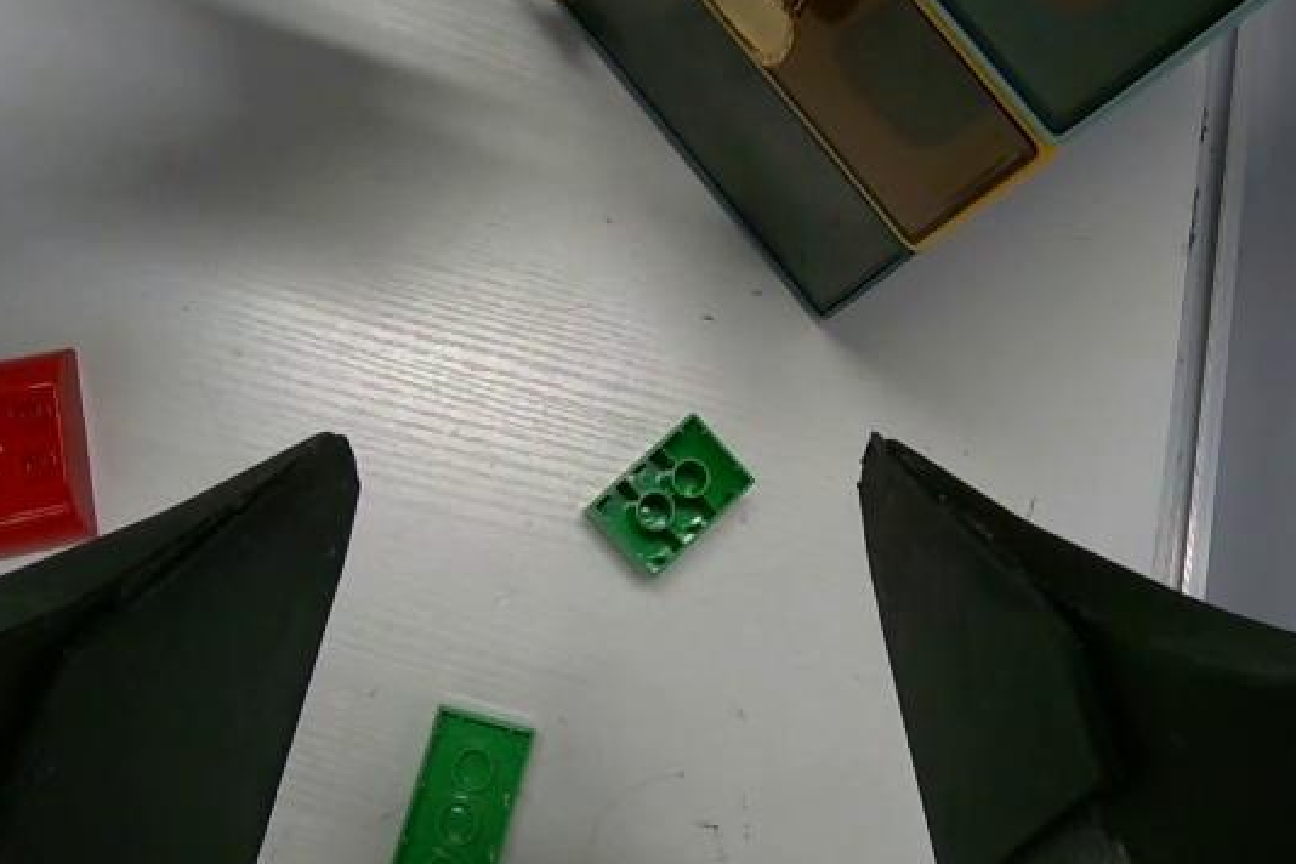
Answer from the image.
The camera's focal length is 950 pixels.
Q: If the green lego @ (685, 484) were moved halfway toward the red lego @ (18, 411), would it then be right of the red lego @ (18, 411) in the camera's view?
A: yes
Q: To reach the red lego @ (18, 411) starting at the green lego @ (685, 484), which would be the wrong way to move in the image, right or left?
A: right
